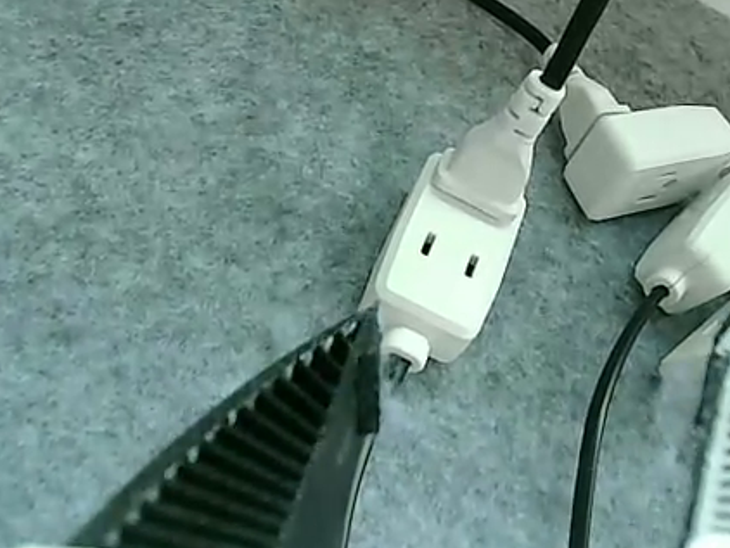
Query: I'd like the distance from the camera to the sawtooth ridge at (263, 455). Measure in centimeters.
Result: Around 9.8 centimeters.
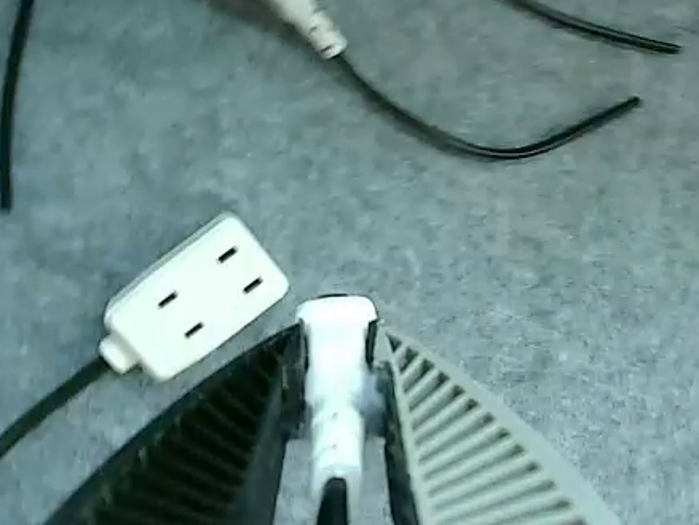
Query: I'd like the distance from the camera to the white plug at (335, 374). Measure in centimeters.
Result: Around 12.7 centimeters.
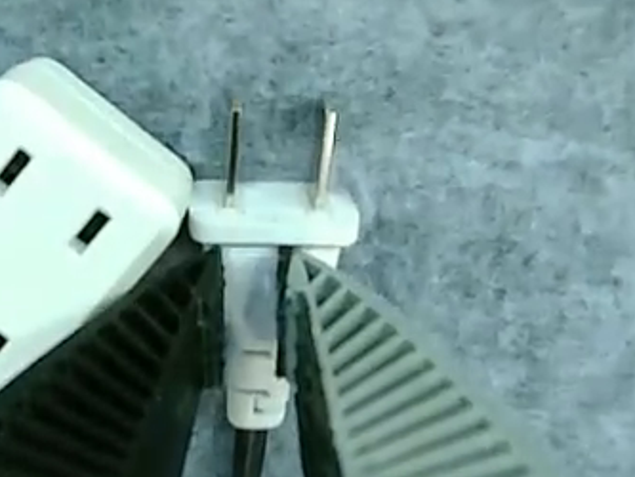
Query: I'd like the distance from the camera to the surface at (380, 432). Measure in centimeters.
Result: Around 9.2 centimeters.
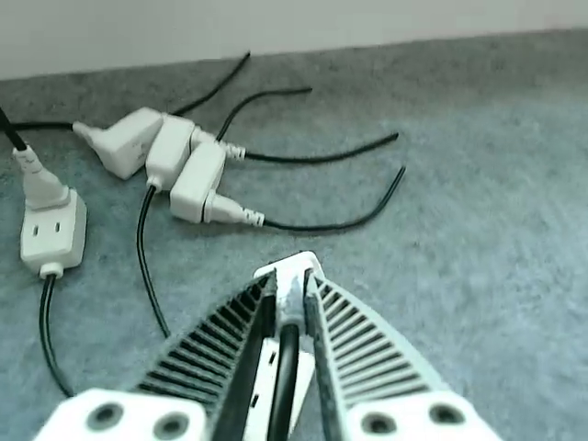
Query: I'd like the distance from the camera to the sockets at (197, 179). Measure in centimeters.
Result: Around 26.0 centimeters.
